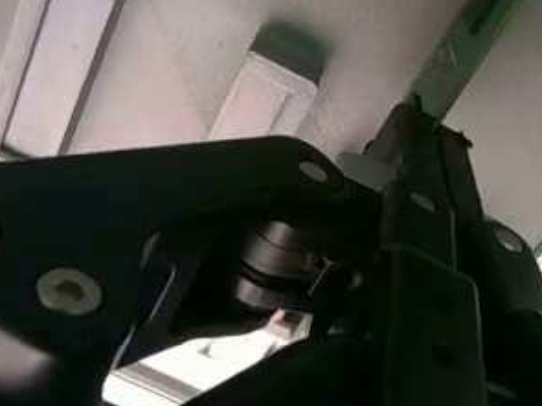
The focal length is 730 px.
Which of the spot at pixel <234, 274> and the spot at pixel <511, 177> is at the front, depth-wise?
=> the spot at pixel <234, 274>
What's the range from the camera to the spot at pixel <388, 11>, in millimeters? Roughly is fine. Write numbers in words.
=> one hundred sixty-one millimetres
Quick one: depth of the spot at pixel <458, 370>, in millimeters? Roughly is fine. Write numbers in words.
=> eighty-three millimetres
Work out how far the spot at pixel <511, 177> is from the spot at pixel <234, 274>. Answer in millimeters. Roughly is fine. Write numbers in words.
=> ninety-five millimetres
